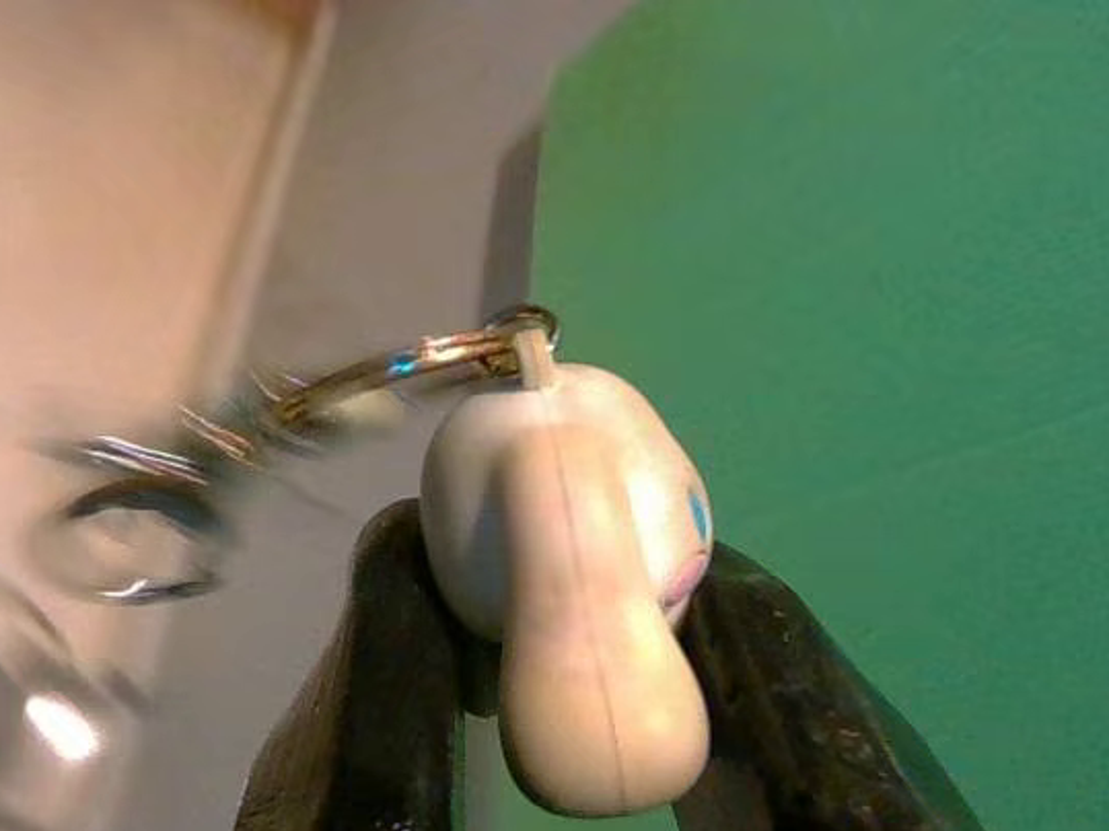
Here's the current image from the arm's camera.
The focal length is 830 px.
Q1. Before I go further, how long is the cream figure-shaped keychain charm?
A1. about 3.6 centimeters

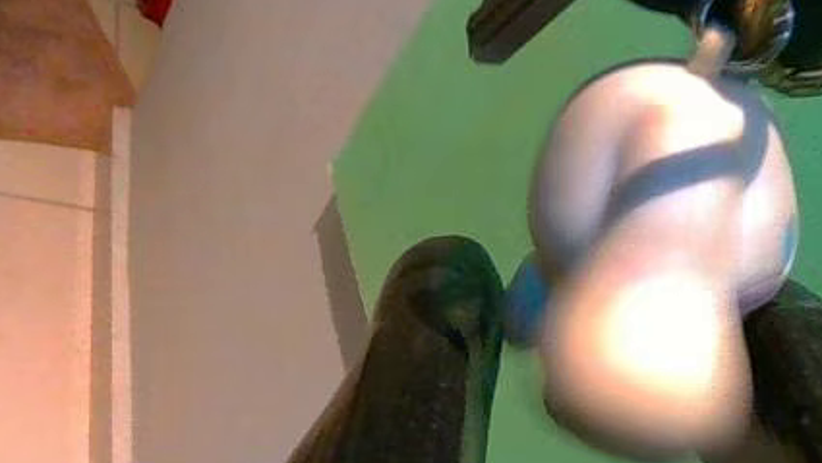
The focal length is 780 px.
Q2. Before I go further, how long is the white charm?
A2. about 3.6 centimeters

